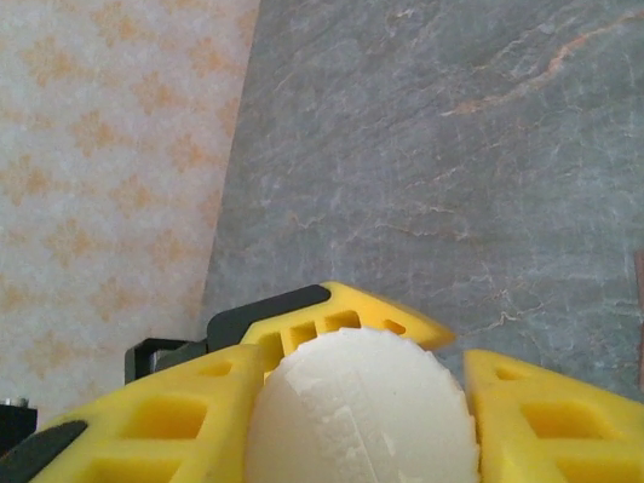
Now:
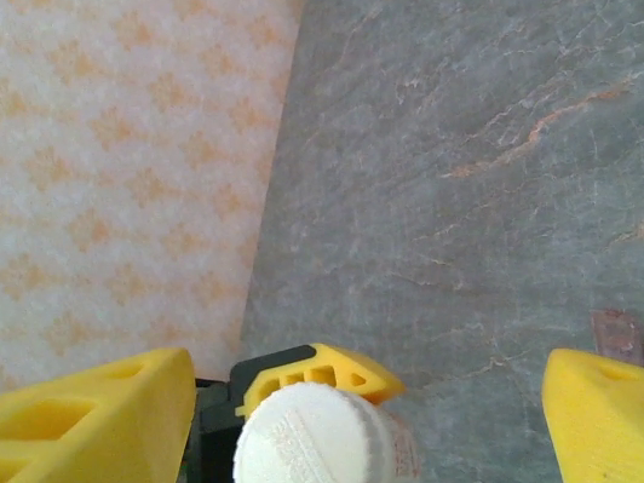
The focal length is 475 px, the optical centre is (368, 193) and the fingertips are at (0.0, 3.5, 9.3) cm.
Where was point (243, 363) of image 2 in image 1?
[226, 314]
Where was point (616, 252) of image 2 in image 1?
out of view
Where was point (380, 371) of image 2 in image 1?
[421, 317]
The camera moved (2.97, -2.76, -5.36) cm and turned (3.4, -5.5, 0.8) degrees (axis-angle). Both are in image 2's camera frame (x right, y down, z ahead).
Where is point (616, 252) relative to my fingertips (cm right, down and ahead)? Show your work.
Same point in image 1: out of view, so can't triangulate
Depth ~ 30.8 cm
Right of the camera ~ 16.3 cm
Down from the camera ~ 3.9 cm
From the fingertips = (right, down, depth) - fingertips = (16.3, 3.9, 30.8) - (0.0, 3.5, 9.3) = (16.3, 0.4, 21.5) cm
Would closing now pinch that exact spot? no
